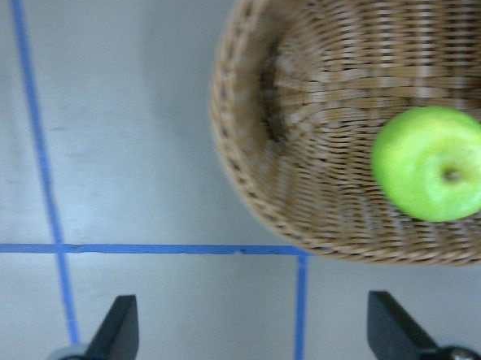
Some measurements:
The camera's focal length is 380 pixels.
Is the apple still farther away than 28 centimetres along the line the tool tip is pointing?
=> No.
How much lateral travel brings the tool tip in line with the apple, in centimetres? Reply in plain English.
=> For the fingers to line up with the apple, the hand should shift 13.2 centimetres right.
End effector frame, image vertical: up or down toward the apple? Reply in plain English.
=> In the camera picture, the jaws need to travel toward the apple by going up.
